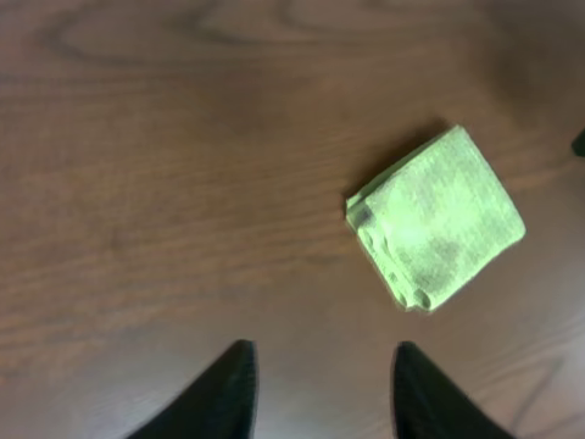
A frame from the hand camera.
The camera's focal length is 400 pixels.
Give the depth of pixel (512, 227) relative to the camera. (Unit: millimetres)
370 millimeters
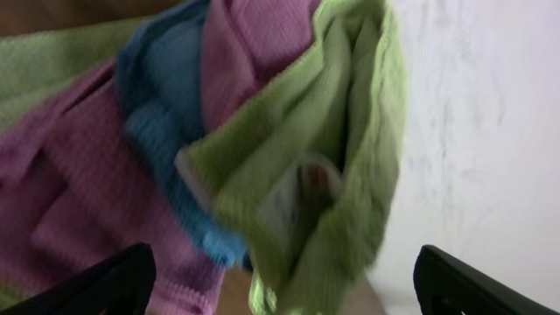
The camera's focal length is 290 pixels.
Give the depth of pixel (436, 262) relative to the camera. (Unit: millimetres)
83 millimeters
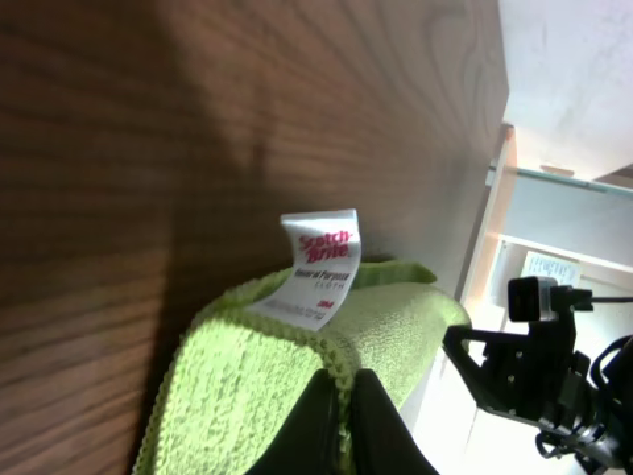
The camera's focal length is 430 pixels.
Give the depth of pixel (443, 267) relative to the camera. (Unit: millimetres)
631 millimeters
